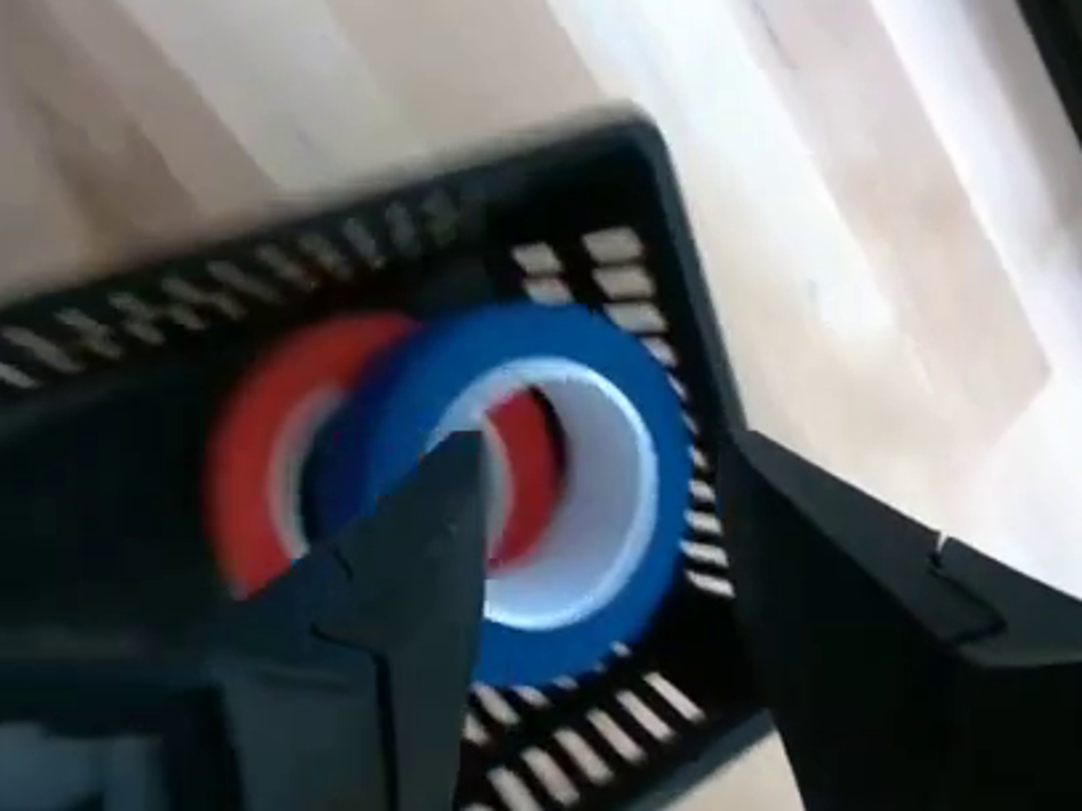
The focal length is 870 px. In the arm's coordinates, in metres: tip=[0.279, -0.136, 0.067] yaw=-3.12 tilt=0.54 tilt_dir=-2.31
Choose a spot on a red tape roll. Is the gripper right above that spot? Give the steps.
Red tape roll: pixel (288, 392)
Going straight down, the gripper lands at: (513, 449)
Offset right in the image ≈ -0.035 m
Offset up in the image ≈ 0.009 m
Image right, in the arm's axes = (cos(yaw), sin(yaw)) = (cos(-3.12), sin(-3.12)) = (-1.000, -0.022)
Image up, in the arm's axes = (-sin(yaw), cos(yaw)) = (0.022, -1.000)
Move = offset right * image right + offset up * image up = -0.035 * (-1.000, -0.022) + 0.009 * (0.022, -1.000) = (0.035, -0.008) m
Goal = tip + move = (0.279, -0.136) + (0.035, -0.008) = (0.314, -0.144) m
Distance to move = sqrt(0.035^2 + (-0.008)^2) = 0.036 m
Lined up (within 0.02 m)? 0.036 >= 0.02, so no
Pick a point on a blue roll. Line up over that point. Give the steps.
Blue roll: pixel (578, 596)
Going straight down, the gripper lands at: (513, 449)
Offset right in the image ≈ 0.009 m
Offset up in the image ≈ -0.024 m
Image right, in the arm's axes = (cos(yaw), sin(yaw)) = (cos(-3.12), sin(-3.12)) = (-1.000, -0.022)
Image up, in the arm's axes = (-sin(yaw), cos(yaw)) = (0.022, -1.000)
Move = offset right * image right + offset up * image up = 0.009 * (-1.000, -0.022) + (-0.024) * (0.022, -1.000) = (-0.010, 0.024) m
Goal = tip + move = (0.279, -0.136) + (-0.010, 0.024) = (0.269, -0.112) m
Distance to move = sqrt((-0.010)^2 + 0.024^2) = 0.026 m
Lined up before the move (within 0.02 m)? 0.026 >= 0.02, so no
